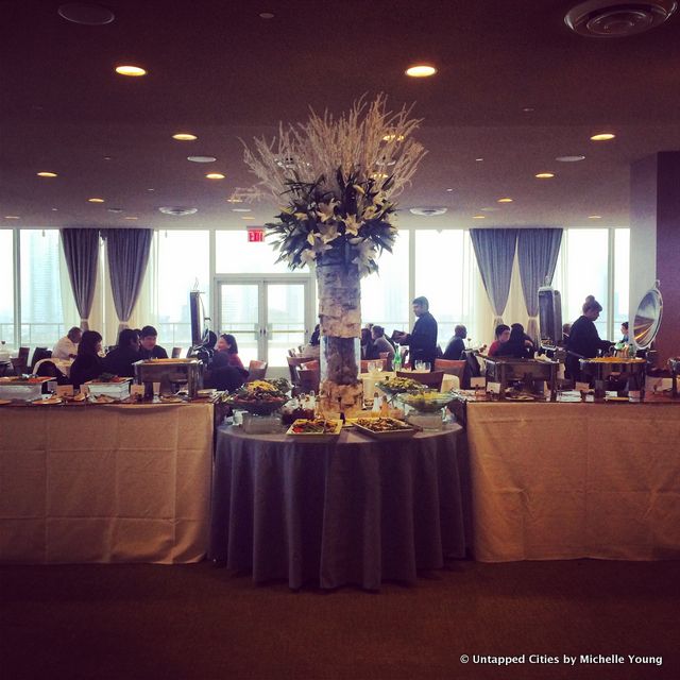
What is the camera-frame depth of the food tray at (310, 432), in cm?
346.3
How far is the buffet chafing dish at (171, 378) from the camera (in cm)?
414.1
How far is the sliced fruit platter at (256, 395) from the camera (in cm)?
369.1
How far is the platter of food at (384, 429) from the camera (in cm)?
353.8
